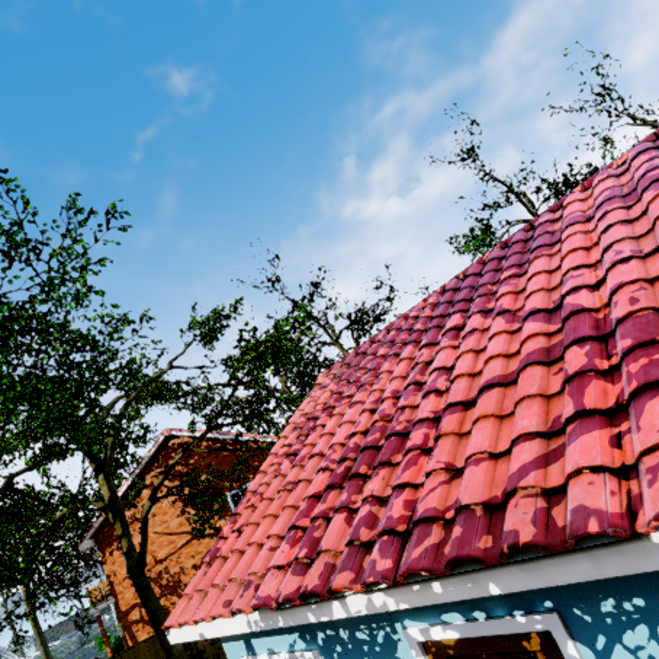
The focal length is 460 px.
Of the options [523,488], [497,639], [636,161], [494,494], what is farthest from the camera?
[636,161]

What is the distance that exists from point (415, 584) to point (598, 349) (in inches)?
101

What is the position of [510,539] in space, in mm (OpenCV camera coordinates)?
(1235, 1439, 3084)

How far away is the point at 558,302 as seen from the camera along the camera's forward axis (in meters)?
5.16

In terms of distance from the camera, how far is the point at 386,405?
21.9 feet

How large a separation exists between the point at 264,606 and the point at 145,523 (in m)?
11.7

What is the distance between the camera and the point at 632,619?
3.21 meters

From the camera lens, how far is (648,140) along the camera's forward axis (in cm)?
674

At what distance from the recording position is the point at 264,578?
19.1 feet

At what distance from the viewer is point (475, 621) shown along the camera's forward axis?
4.05m

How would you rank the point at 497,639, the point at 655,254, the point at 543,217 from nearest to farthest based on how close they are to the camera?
the point at 497,639 → the point at 655,254 → the point at 543,217

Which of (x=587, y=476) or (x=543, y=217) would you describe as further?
(x=543, y=217)

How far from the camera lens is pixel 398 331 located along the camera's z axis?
9.51m

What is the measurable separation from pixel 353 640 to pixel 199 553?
19.1 meters

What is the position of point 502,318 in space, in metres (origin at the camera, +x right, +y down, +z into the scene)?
(2.20, -0.12, 5.81)

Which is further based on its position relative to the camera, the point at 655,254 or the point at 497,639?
the point at 655,254

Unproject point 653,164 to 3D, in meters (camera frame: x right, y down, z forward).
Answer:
(4.05, -2.04, 5.74)

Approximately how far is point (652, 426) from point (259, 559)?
5032 mm

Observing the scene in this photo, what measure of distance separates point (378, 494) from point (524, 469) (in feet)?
6.40

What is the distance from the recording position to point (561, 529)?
2956 millimetres

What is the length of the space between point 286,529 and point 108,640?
2470 centimetres

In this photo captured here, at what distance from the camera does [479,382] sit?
525 centimetres

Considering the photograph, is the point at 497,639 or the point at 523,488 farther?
the point at 497,639
